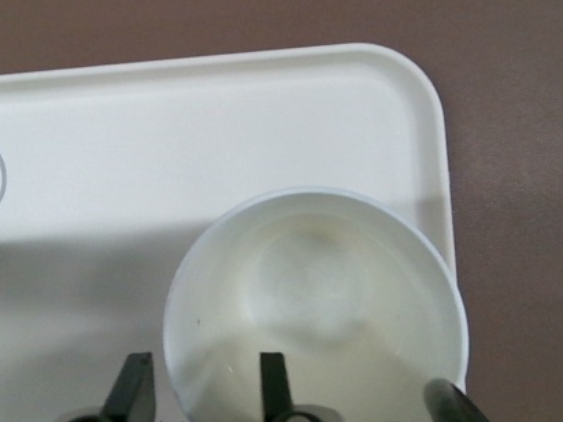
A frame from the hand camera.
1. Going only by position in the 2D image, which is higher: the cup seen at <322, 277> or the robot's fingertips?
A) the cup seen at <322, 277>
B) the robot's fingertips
A
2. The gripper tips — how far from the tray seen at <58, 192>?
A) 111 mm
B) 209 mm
A
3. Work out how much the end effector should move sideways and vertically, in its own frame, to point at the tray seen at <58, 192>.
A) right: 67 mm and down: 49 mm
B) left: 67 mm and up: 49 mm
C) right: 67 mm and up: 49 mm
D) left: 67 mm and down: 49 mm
B
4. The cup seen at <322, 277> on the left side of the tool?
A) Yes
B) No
B
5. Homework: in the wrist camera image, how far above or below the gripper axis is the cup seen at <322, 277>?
Up: 19 mm.
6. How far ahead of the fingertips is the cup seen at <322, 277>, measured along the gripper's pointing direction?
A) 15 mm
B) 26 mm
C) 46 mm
C
